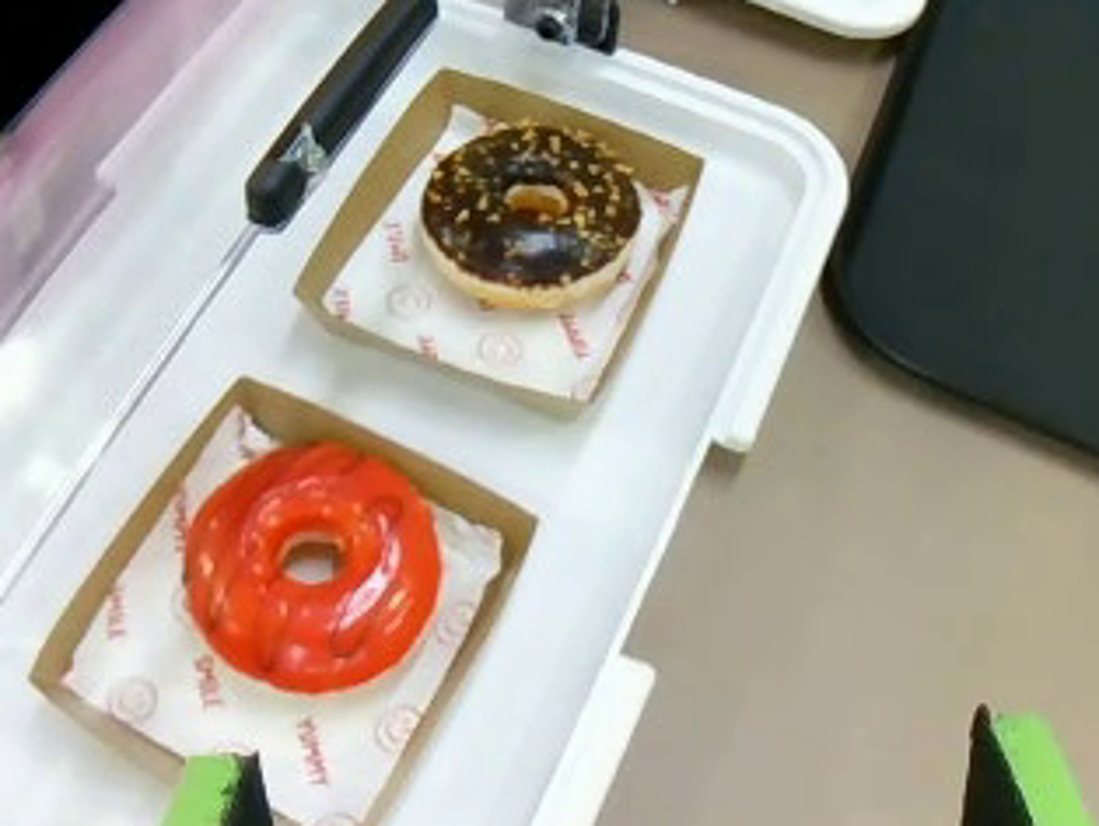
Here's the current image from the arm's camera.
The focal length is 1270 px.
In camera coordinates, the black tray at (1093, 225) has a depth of 59.3 cm.
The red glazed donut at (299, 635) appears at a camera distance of 41.9 cm.
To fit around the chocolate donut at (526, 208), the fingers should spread 9.2 cm.
